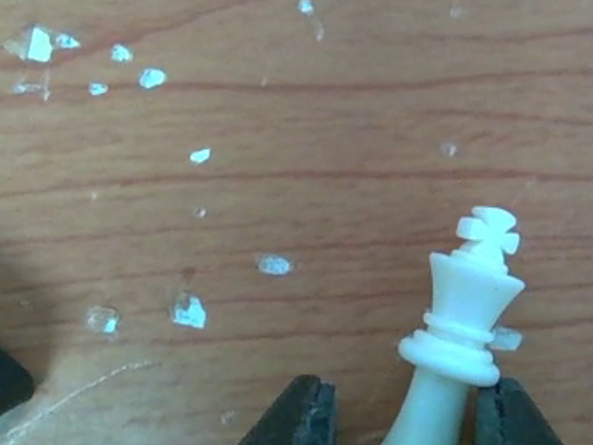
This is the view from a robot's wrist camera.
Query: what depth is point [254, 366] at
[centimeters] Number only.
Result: 10.1
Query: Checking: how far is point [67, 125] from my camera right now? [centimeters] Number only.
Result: 10.2
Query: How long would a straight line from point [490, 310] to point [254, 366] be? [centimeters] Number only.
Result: 3.4
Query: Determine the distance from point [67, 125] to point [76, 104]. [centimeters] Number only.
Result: 0.3
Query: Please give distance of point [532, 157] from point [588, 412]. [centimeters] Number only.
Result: 3.8
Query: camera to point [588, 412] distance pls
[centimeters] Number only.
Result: 9.6
